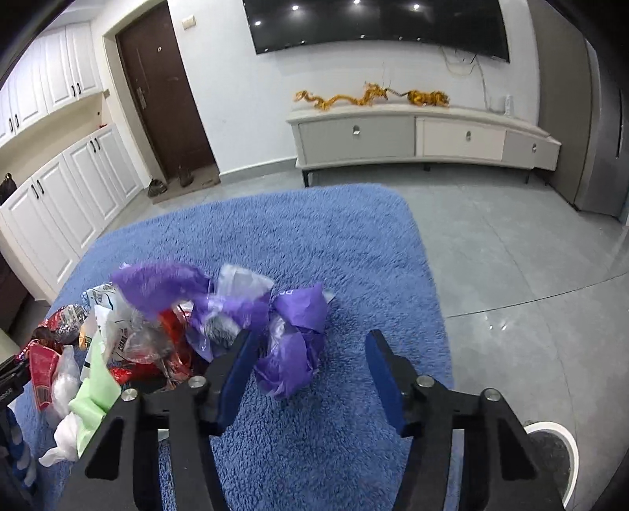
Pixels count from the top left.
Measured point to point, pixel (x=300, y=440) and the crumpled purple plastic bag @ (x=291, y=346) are 5.1cm apart.
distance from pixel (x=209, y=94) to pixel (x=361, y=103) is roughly 91.8cm
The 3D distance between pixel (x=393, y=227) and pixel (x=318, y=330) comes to 12.3cm.
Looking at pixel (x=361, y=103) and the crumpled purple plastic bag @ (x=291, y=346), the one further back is pixel (x=361, y=103).
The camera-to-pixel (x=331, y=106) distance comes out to 106.7cm.
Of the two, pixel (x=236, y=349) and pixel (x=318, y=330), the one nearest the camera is pixel (x=236, y=349).
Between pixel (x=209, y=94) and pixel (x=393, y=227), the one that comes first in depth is pixel (x=393, y=227).
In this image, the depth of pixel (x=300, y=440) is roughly 10.2cm.
